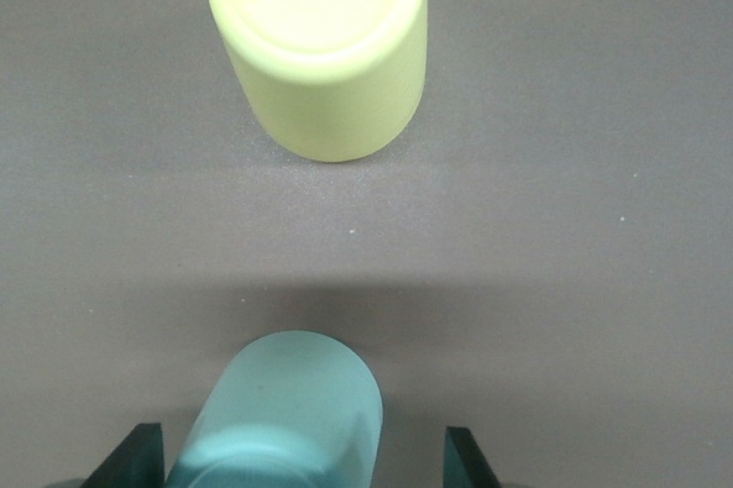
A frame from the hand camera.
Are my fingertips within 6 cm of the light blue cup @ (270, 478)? Yep.
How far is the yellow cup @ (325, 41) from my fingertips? Roughly 12.4 cm.
